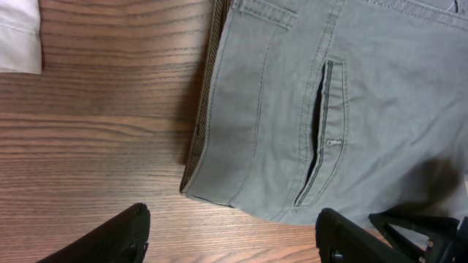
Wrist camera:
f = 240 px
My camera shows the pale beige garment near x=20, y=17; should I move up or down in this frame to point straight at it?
It has to go up to point at the pale beige garment.
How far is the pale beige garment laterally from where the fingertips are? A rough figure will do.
Approximately 14 centimetres left.
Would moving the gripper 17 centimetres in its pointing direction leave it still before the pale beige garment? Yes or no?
no
